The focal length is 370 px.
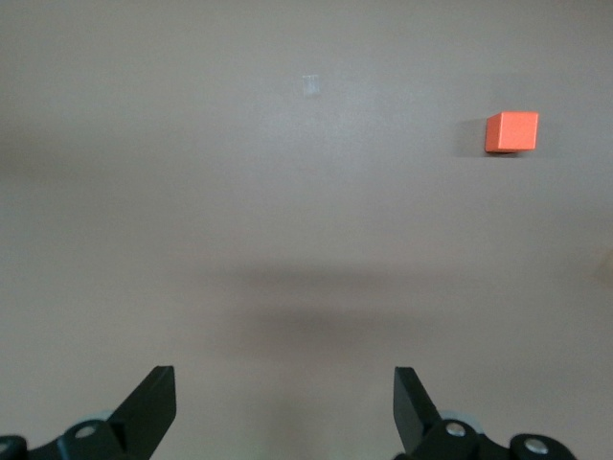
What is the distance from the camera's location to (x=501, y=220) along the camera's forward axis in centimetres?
56.1

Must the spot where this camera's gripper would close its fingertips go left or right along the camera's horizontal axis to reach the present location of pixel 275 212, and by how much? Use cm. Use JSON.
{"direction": "left", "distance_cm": 4.3}

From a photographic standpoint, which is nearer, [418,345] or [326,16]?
[326,16]

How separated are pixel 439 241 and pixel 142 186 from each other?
479 mm

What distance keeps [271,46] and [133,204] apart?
1.084ft

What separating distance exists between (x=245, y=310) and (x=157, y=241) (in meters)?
0.183

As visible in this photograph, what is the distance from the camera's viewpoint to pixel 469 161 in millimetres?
553

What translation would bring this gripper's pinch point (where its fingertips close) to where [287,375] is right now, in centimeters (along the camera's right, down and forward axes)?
(-2.6, 17.4, 45.6)

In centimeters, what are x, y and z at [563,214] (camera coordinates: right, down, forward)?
(38.2, -3.0, 55.2)

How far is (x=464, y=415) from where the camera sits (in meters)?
0.604

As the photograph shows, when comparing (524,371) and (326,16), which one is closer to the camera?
(326,16)

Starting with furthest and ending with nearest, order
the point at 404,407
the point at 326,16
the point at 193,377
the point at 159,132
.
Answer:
the point at 193,377 > the point at 159,132 > the point at 326,16 > the point at 404,407

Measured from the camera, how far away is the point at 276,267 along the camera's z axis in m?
0.597

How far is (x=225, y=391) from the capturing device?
634mm

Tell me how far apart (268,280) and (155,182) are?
0.240 meters

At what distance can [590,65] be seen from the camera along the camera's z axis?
0.522 m

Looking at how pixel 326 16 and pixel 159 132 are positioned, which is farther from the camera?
pixel 159 132

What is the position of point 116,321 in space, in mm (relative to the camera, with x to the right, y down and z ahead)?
(-331, 150, 632)

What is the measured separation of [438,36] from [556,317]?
0.462 meters

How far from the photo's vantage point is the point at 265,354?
2.030 ft

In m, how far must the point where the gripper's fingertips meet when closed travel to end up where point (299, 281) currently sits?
0.434

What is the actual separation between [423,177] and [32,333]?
28.20 inches

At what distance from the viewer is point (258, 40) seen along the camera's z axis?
55.2 centimetres

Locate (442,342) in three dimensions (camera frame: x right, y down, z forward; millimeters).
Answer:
(213, 174, 593)

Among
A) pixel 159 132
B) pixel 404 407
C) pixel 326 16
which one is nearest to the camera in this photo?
pixel 404 407

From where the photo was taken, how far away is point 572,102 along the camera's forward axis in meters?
0.530

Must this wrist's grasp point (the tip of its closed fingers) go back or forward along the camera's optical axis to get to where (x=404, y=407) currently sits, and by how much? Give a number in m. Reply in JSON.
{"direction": "back", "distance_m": 0.030}
